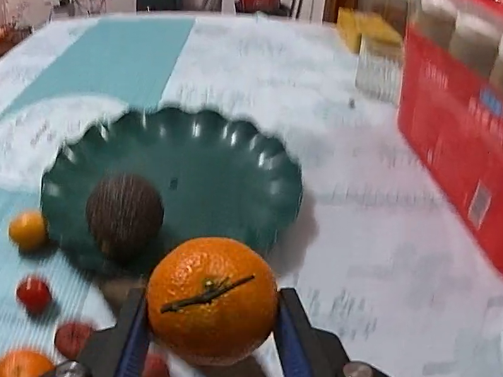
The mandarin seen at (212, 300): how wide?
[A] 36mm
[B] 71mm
A
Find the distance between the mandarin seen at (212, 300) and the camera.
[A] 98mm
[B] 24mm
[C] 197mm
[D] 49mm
A
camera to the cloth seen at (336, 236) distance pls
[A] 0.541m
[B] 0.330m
B
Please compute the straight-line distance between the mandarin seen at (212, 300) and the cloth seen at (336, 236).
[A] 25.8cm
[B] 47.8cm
A
